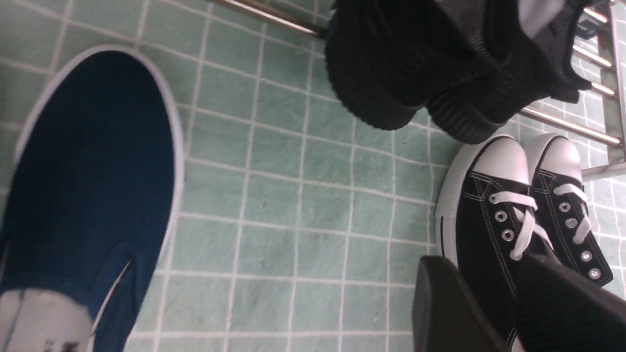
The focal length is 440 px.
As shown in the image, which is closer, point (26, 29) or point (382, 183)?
point (26, 29)

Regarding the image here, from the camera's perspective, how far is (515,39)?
26.7 cm

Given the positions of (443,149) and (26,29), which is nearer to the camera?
(26,29)

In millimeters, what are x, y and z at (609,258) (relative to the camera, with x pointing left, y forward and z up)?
(-380, 575, -100)

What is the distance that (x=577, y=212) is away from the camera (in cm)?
42.1

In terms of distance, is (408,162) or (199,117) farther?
(408,162)

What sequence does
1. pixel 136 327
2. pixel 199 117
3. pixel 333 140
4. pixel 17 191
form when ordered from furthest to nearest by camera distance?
pixel 333 140, pixel 199 117, pixel 136 327, pixel 17 191

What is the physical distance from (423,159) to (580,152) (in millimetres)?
286

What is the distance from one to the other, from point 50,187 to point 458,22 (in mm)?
241

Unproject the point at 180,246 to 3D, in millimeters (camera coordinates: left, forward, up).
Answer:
(97, 315, -46)

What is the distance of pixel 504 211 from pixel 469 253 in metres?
0.05

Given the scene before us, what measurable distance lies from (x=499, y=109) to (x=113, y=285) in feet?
0.88

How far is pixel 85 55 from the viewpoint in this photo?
0.935ft

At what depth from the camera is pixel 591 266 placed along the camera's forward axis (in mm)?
401

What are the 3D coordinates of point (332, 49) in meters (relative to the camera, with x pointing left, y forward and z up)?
(-0.011, 0.298, 0.089)

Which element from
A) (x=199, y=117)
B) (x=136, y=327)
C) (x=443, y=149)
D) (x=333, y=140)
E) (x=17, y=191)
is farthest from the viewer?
(x=443, y=149)

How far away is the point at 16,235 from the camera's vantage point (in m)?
0.23

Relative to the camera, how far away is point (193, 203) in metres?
0.33

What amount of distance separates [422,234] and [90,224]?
289mm

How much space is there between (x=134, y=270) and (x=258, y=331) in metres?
0.12

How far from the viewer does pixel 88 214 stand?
0.801 ft

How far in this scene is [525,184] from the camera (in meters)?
0.40

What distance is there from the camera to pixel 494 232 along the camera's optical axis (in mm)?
373
